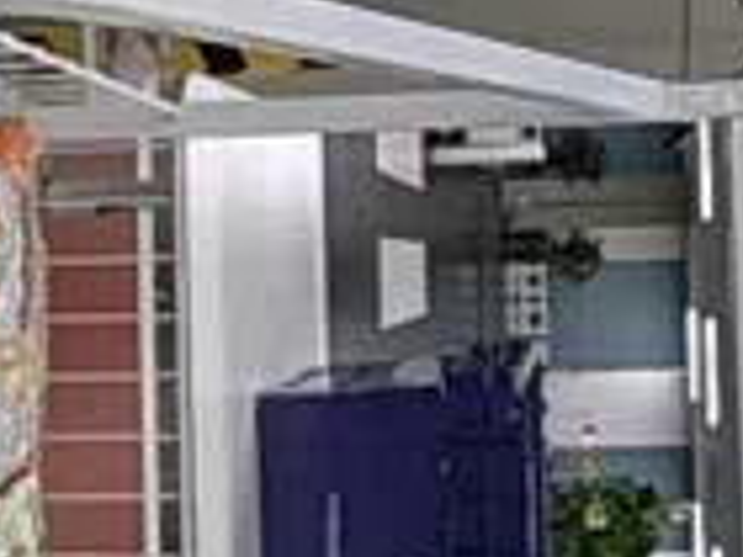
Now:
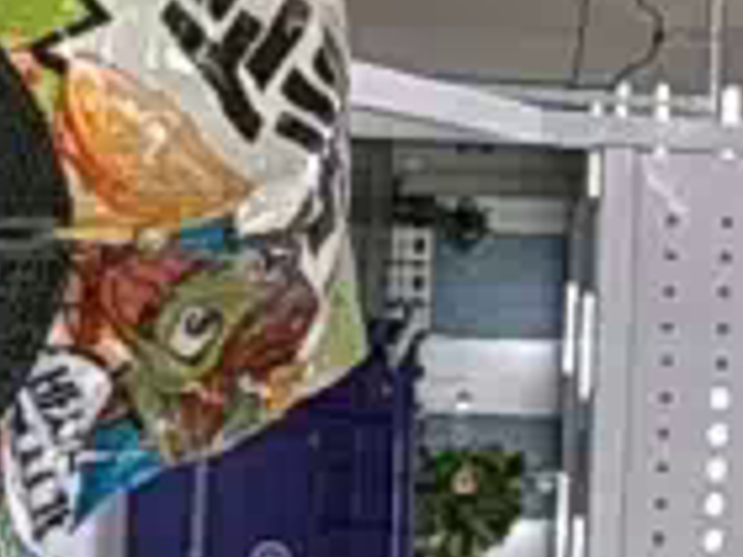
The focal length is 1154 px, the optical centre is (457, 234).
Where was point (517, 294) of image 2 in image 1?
[636, 323]
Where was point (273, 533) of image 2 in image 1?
out of view
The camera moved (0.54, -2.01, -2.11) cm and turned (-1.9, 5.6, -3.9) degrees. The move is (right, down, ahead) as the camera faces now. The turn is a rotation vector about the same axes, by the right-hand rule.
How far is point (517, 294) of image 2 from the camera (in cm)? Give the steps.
In image 1: (636, 323)
Lens distortion: small
With the camera's turn undone = (636, 323) rotated by (1.9, -5.6, 3.9) degrees = (517, 292)
Shift in y = 292 - 294 = -2 px, too small to triangulate
Estimated depth ≈ 1090.6 cm
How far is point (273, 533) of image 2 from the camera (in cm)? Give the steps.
In image 1: out of view, so can't triangulate
Estimated depth ≈ 135.3 cm
